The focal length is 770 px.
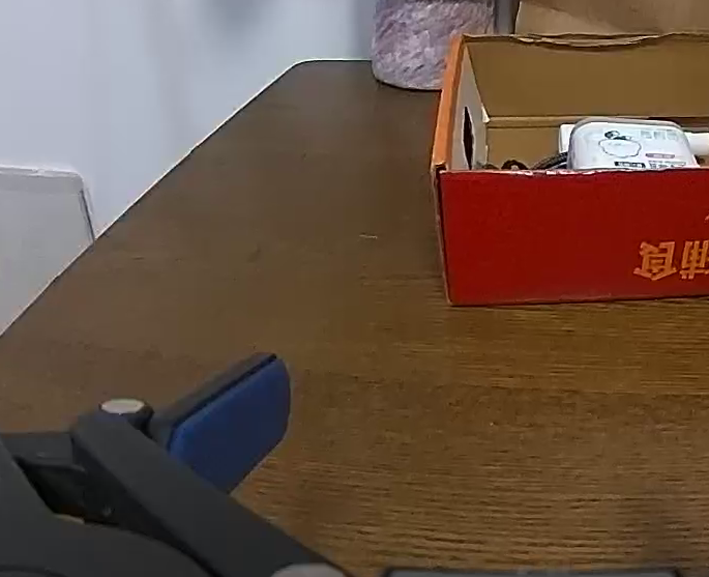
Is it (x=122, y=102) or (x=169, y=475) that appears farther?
(x=122, y=102)

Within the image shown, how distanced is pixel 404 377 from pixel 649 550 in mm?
128

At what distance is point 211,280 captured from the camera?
1.328 ft

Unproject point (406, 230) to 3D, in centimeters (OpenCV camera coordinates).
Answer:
(2.8, -3.2, 42.6)

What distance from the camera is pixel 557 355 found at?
1.046 feet

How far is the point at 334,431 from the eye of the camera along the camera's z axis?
299mm

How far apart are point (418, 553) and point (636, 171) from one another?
0.177 metres

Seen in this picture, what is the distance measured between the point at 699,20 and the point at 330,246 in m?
0.363

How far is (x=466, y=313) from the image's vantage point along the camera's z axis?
1.164 ft

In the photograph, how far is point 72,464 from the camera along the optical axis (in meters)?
0.097

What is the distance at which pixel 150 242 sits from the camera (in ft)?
1.470

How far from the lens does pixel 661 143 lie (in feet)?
1.156

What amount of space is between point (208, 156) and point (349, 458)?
31.9cm

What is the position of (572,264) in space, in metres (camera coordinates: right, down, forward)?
(0.096, -0.010, 0.334)

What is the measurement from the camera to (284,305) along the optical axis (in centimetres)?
37.8

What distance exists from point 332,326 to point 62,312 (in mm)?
150

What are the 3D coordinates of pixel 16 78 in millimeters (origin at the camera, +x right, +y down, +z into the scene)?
(-448, -246, 905)

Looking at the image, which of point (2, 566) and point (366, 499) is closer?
point (2, 566)

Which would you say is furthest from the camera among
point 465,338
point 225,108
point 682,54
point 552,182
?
point 225,108

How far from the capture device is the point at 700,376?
29.3 centimetres

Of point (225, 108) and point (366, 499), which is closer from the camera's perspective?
point (366, 499)

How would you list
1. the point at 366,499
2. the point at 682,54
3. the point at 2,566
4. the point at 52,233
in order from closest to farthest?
the point at 2,566
the point at 366,499
the point at 682,54
the point at 52,233

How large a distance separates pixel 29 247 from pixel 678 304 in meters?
0.936
